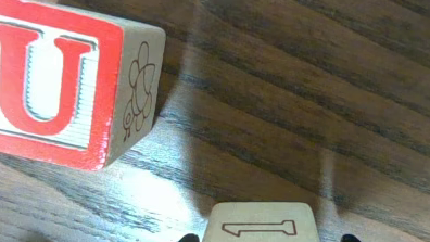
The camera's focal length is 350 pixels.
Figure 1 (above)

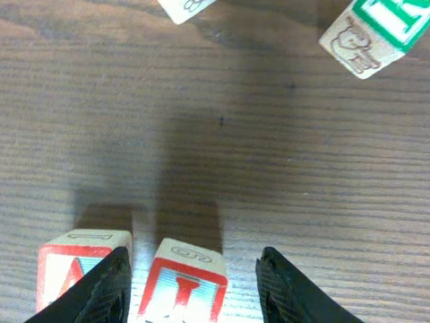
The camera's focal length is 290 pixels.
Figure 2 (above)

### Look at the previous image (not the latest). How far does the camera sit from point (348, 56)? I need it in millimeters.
About 92 mm

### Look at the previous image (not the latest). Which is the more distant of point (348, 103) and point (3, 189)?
Point (3, 189)

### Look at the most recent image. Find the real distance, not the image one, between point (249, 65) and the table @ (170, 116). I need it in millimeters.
About 46 mm

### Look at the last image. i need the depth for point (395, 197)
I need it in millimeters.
About 147 mm

